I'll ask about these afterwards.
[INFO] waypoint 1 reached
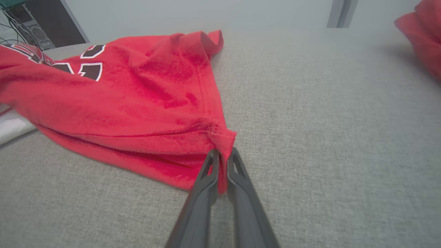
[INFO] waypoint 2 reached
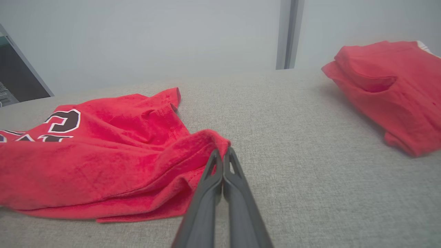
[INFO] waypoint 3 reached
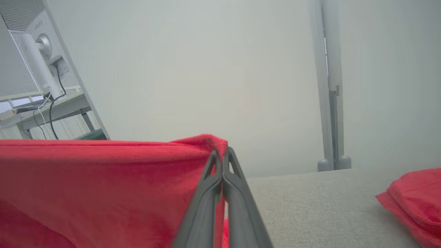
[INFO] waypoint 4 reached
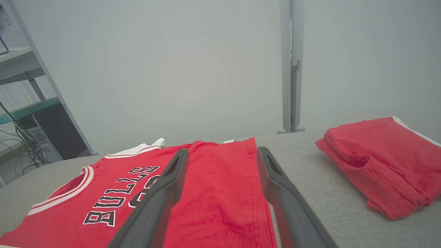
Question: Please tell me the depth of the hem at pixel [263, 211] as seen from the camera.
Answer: 22 cm

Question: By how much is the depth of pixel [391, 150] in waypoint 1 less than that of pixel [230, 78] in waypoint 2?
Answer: 22 cm

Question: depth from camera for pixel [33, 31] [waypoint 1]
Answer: 108 cm

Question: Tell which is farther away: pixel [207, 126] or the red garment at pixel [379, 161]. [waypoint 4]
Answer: pixel [207, 126]

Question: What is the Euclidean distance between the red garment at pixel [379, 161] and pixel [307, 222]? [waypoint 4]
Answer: 23 cm

